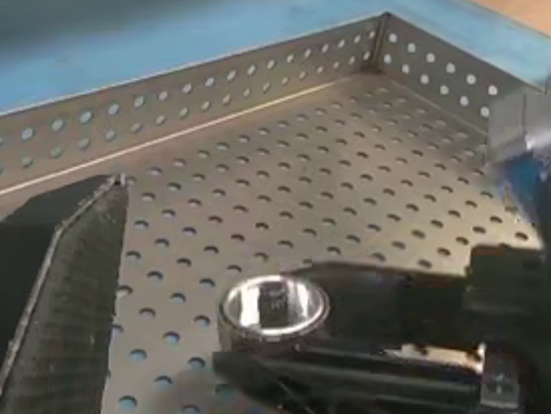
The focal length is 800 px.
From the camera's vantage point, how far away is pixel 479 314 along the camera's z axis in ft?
0.69

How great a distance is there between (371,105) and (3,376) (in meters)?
0.40

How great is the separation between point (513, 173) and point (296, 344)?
8.0 cm

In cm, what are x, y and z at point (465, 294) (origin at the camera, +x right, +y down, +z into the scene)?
(5.1, 2.3, 21.7)

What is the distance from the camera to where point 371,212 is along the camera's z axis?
37.4 cm

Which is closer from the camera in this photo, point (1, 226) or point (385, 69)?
point (1, 226)

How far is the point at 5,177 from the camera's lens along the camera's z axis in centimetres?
32.9

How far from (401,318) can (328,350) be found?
0.03 meters

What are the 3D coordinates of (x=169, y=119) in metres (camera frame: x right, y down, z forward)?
(-0.053, -0.043, 0.385)

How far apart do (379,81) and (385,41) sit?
0.03 meters

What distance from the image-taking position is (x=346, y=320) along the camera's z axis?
0.803 feet

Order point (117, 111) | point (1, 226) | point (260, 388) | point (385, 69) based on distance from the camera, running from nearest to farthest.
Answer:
point (1, 226) < point (260, 388) < point (117, 111) < point (385, 69)

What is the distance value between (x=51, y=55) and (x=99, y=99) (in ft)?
0.38

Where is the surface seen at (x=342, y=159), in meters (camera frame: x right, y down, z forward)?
(0.034, -0.025, 0.404)

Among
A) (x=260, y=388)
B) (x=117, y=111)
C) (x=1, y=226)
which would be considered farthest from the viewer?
(x=117, y=111)

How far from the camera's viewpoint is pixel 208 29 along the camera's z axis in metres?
0.50

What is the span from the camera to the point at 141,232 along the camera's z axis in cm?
33.2

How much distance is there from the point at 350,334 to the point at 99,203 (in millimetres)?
163

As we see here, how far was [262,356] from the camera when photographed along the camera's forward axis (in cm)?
23.0

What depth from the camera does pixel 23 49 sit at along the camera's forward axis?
1.446ft

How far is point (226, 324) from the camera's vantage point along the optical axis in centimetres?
24.2

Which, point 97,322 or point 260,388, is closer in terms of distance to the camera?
point 97,322

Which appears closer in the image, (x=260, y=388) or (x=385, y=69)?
(x=260, y=388)
